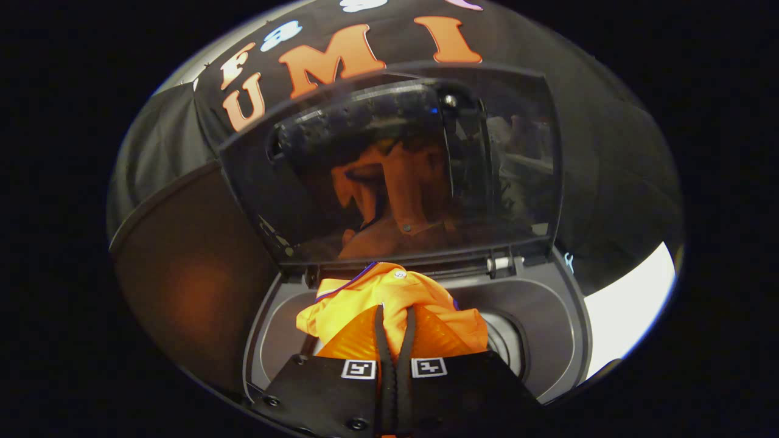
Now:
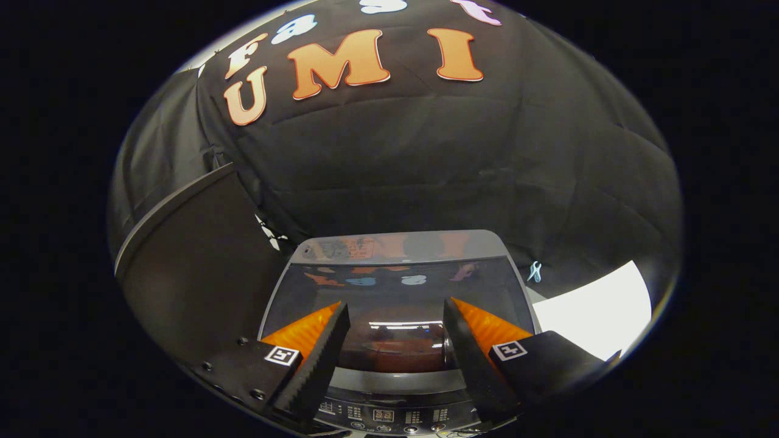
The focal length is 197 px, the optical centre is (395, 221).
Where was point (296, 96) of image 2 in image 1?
[293, 97]
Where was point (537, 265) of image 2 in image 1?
[568, 257]
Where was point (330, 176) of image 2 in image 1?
hidden
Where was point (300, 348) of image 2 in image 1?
on the gripper
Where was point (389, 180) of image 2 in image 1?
hidden
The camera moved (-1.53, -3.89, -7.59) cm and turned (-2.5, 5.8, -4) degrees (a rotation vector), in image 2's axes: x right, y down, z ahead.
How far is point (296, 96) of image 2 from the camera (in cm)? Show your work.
Same point in image 1: (293, 97)
Lens distortion: too large to triangulate
Estimated depth ≈ 51.3 cm
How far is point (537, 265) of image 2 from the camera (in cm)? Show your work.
Same point in image 1: (568, 257)
Lens distortion: too large to triangulate
Estimated depth ≈ 87.0 cm
